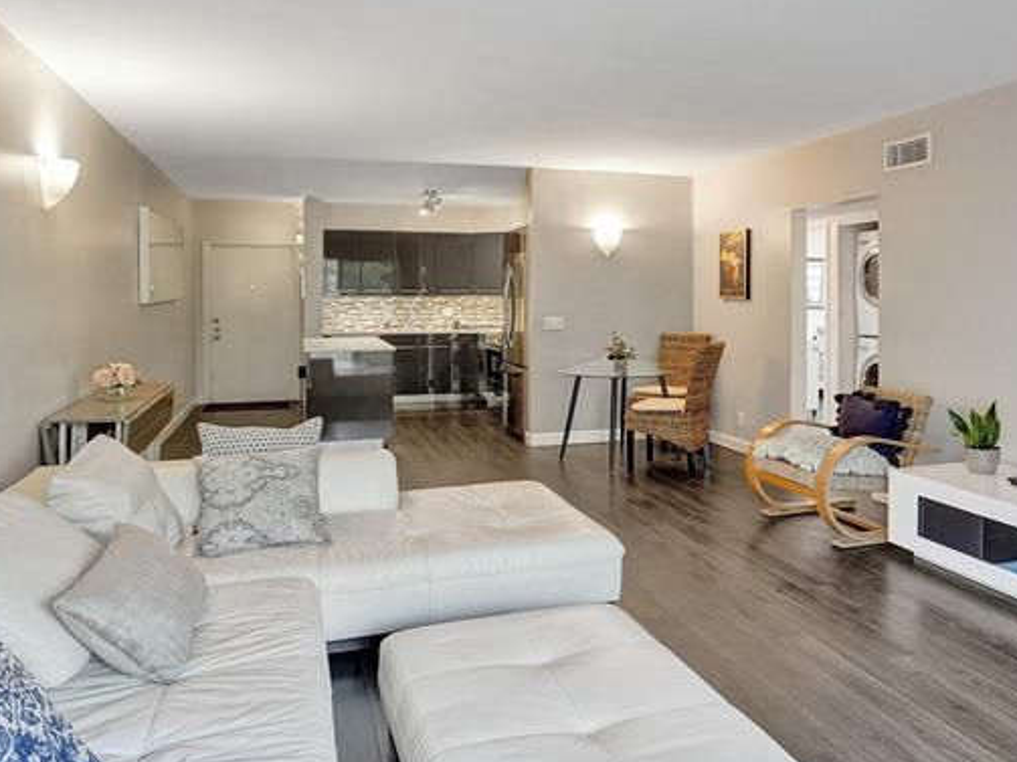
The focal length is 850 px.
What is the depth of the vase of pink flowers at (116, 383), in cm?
441.8
